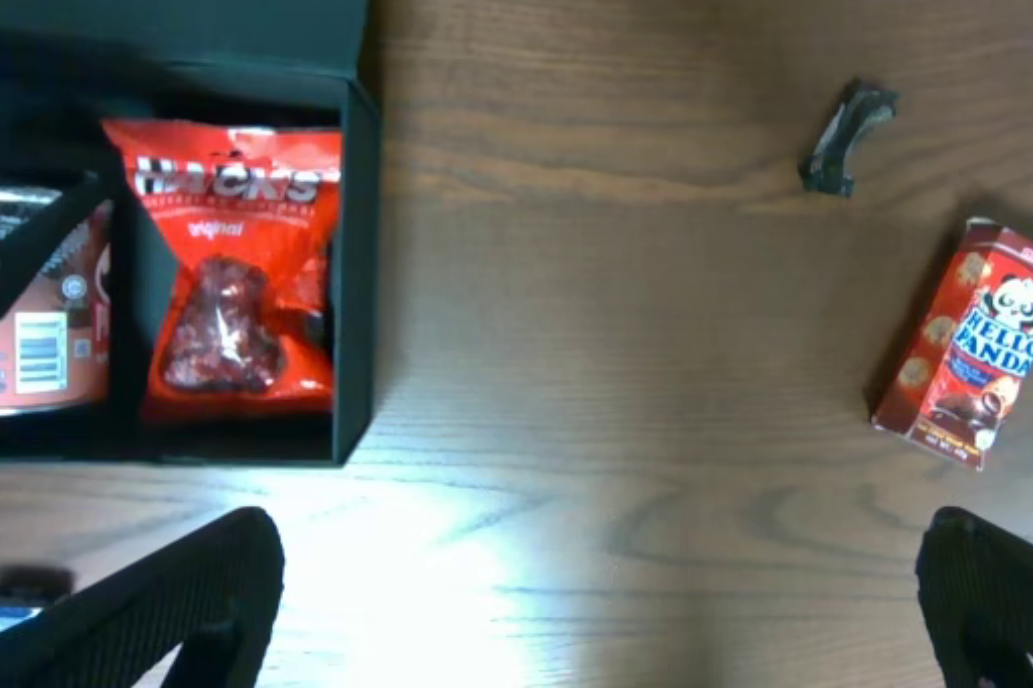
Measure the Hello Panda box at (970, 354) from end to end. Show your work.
True size: about 13.9 cm
Edges: (926, 446), (1026, 241)
Apparent size = sqrt((1026 - 926)^2 + (446 - 241)^2) = 228 px
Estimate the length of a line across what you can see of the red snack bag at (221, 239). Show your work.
True size: about 14.5 cm
Edges: (221, 128), (221, 416)
Apparent size = 416 - 128 = 288 px
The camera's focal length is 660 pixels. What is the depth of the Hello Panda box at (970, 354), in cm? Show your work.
Depth = focal length * true size / apparent size = 660 * 13.9 / 228 = 40.2 cm
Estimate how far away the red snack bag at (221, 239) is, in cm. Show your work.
Depth = focal length * true size / apparent size = 660 * 14.5 / 288 = 33.2 cm
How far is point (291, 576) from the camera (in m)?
0.39
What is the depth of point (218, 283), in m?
0.32
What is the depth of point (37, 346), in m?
0.29
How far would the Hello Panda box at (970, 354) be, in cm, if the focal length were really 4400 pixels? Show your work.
Depth = focal length * true size / apparent size = 4400 * 13.9 / 228 = 268.2 cm
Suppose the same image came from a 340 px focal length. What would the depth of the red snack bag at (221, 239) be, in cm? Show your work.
Depth = focal length * true size / apparent size = 340 * 14.5 / 288 = 17.1 cm
